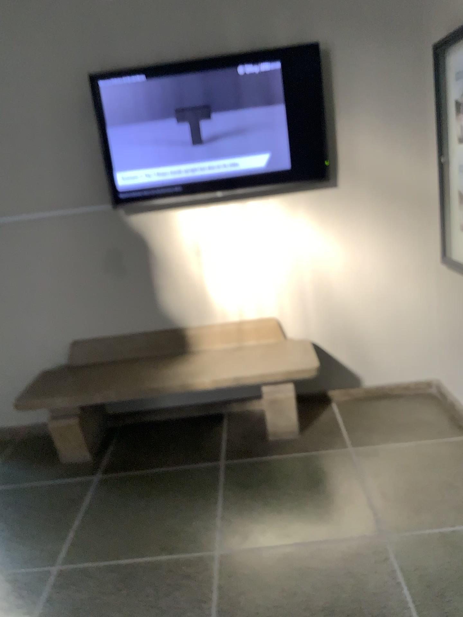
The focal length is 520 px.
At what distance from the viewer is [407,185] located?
120 inches

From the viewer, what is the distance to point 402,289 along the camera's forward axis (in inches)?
127

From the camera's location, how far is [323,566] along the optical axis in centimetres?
201

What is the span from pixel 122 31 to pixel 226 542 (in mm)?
2667

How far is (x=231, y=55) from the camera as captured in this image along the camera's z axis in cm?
288

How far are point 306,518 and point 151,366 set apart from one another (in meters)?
1.31

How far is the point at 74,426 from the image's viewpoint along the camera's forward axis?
322 cm

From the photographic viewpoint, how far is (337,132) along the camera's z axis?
2984 mm

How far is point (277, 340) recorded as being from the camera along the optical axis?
3260mm

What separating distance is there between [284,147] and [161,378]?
4.83 feet

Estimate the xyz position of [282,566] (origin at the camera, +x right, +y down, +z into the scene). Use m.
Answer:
(0.19, 1.02, 2.04)

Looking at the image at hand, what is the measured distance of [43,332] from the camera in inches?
131

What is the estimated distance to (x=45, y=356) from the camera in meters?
3.37

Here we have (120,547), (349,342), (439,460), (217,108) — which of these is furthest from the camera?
(349,342)

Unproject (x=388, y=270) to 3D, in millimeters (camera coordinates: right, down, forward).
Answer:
(956, -225, 3189)

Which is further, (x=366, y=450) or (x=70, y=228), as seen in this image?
(x=70, y=228)

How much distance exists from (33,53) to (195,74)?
0.92 metres

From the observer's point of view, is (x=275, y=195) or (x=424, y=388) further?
(x=424, y=388)

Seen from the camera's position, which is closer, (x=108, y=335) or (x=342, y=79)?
(x=342, y=79)

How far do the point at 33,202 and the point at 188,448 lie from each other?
1730 mm

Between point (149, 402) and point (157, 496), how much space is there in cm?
49

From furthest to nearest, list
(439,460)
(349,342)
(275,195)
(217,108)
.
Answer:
(349,342) → (275,195) → (217,108) → (439,460)

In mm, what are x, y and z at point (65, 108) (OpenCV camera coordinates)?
(-957, -1135, 2975)
